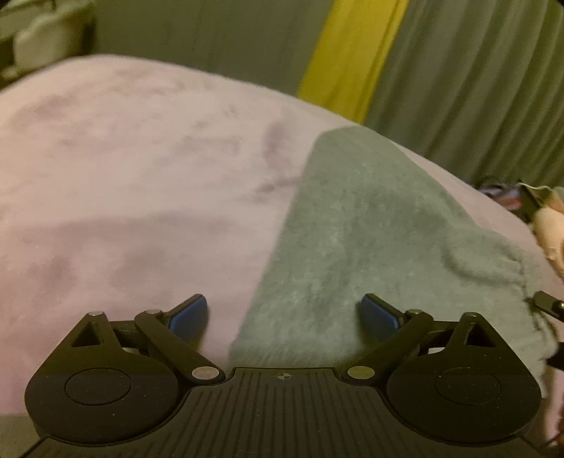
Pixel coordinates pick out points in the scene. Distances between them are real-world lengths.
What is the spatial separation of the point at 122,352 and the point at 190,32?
4.491ft

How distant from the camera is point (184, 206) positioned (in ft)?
0.693

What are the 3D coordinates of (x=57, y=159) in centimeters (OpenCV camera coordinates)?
(-24.0, -8.1, 20.2)

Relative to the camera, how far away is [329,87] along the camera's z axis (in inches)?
40.51

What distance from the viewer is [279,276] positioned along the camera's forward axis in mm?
157

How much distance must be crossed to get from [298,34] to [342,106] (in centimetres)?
38.4

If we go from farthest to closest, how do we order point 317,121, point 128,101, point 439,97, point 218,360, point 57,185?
point 439,97 → point 317,121 → point 128,101 → point 57,185 → point 218,360

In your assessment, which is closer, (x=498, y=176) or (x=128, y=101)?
(x=128, y=101)

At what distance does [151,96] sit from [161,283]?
0.316 m

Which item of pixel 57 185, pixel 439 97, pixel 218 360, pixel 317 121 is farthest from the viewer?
pixel 439 97

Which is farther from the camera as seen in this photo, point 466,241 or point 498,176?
point 498,176

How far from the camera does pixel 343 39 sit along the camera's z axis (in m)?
0.861

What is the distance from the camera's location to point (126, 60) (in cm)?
43.3

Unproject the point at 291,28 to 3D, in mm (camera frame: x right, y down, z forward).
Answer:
(44, -866, 867)

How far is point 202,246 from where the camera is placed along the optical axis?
192mm

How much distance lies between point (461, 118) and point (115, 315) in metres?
1.392

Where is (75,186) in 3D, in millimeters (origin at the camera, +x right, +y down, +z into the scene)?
(-189, -44, 189)

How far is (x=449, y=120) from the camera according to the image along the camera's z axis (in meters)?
0.979

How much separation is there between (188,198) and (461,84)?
1.256 metres

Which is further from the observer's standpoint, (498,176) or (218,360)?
(498,176)

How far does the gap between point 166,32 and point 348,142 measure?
1307mm

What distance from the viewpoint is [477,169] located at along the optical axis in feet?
3.570

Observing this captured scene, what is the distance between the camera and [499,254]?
21.4 centimetres
